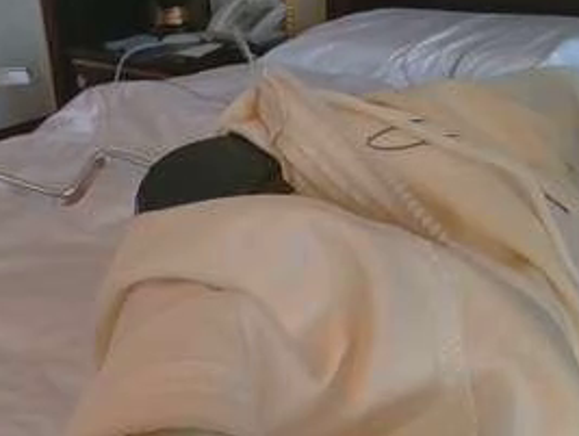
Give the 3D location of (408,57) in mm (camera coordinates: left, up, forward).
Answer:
(-248, 341, 1967)

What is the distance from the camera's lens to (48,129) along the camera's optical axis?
1.860m

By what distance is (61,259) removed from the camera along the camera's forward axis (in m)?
1.159

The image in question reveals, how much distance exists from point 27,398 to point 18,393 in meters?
0.014

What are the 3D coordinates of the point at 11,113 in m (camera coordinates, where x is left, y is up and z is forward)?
(1.276, 0.488, 3.868)

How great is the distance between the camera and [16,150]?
67.65 inches

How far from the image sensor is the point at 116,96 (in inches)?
72.06

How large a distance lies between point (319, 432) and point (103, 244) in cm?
102.2

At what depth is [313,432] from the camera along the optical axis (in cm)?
22.0

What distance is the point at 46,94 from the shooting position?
397.1cm

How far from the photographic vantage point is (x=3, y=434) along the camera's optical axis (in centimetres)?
76.2

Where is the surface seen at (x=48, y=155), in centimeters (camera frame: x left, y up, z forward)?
(47.7, 12.8, 167.2)

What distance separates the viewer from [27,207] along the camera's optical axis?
4.449ft

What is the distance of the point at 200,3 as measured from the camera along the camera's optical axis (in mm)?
2809

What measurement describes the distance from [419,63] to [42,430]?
1.377 m
